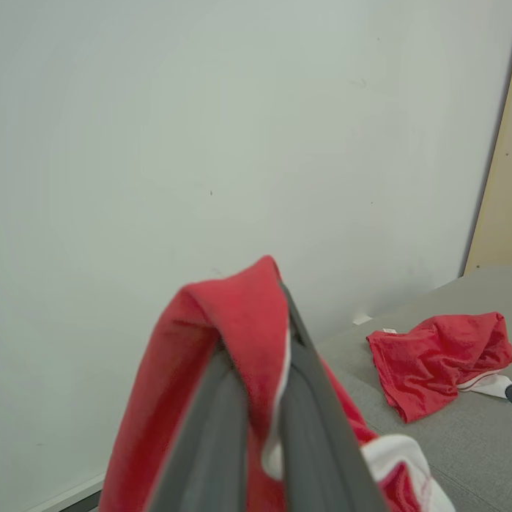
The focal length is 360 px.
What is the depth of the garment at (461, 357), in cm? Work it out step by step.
Real size ≈ 19.3 cm
Edge pixels: (380, 380), (510, 344)
Size in pixels = √((510 − 380)² + (380 − 344)²) = 135 px
Depth = focal length × real size ÷ size in pixels = 360 × 19.3 ÷ 135 = 51.5 cm
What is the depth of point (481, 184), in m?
1.522
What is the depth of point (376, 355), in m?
0.551
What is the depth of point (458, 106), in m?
1.173
